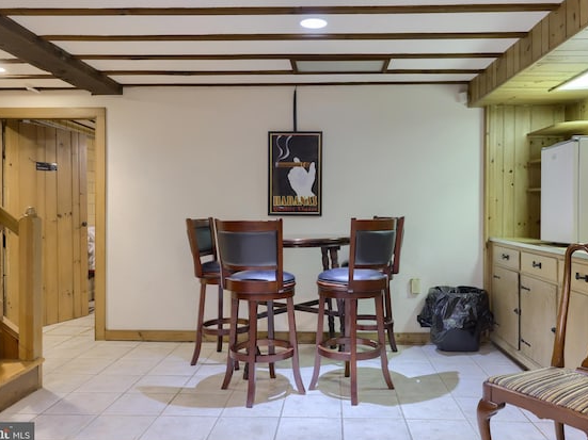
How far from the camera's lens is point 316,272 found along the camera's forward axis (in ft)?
12.7

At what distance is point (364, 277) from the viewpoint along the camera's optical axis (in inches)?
104

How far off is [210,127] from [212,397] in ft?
7.26

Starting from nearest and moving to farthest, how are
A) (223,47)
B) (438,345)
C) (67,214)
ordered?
(223,47)
(438,345)
(67,214)

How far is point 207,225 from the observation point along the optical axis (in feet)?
11.2

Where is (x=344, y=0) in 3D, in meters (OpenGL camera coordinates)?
(0.26, 1.13, -2.38)

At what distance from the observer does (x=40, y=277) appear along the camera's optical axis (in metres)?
2.87

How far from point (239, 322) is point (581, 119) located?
10.1 feet

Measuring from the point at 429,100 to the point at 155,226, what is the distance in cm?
255

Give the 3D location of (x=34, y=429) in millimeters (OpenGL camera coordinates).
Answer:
(-1282, -1040, -2316)

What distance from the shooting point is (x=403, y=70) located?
350 centimetres

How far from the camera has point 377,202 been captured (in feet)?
12.7

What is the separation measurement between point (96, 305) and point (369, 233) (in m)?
2.61

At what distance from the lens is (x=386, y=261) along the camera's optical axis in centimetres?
269

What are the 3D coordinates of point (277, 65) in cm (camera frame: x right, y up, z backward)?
(-12, 114, -340)

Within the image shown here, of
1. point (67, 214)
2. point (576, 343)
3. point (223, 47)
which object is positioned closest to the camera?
point (576, 343)

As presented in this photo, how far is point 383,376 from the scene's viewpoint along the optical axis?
2.95 m

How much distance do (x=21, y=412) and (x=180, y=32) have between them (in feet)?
7.61

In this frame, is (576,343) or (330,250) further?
(330,250)

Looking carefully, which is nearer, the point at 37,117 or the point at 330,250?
the point at 330,250

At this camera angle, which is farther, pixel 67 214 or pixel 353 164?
pixel 67 214

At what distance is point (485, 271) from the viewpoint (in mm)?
3829

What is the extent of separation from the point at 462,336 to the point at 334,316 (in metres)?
0.98
